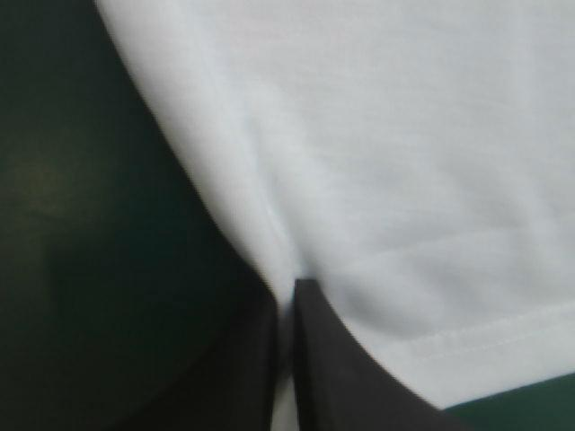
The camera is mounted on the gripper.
**Question:** what depth is the spot at pixel <121, 284> at
[inches]
**Answer:** 4.3 in.

**Question:** If I'm looking through this camera, how far away is the spot at pixel <316, 191>? [inches]
**Answer:** 4.2 in.

**Question:** For the spot at pixel <13, 104> and the spot at pixel <533, 205>, which is farther from the camera?
**Answer:** The spot at pixel <533, 205>.

**Question:** Quick one: depth of the spot at pixel <69, 23>? [inches]
**Answer:** 3.7 in.

**Question:** The spot at pixel <533, 23> is how far from the camera? [inches]
**Answer:** 4.3 in.

**Question:** Camera distance of the spot at pixel <142, 319>? [inches]
**Answer:** 4.4 in.

